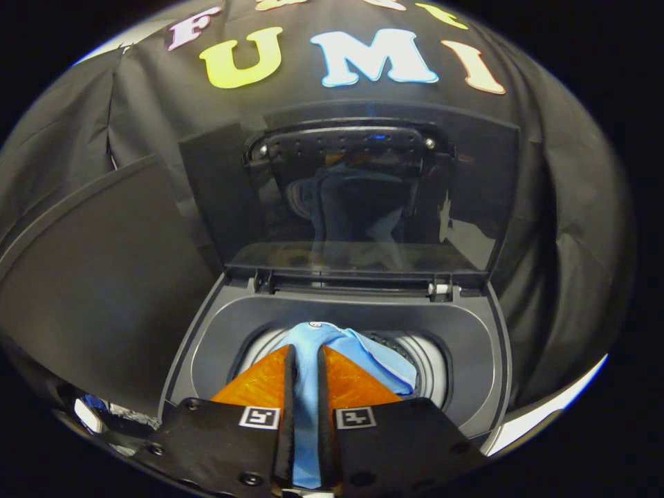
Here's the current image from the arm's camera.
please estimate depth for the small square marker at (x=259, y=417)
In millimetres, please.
54 millimetres
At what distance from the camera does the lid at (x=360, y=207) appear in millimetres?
231 millimetres
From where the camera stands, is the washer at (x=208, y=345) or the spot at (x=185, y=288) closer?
The washer at (x=208, y=345)
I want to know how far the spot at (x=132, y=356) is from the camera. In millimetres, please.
158 millimetres
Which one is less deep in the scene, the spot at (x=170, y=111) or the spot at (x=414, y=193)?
The spot at (x=414, y=193)
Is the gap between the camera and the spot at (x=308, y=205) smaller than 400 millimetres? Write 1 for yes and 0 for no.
1
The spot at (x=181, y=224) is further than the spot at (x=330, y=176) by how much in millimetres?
77 millimetres
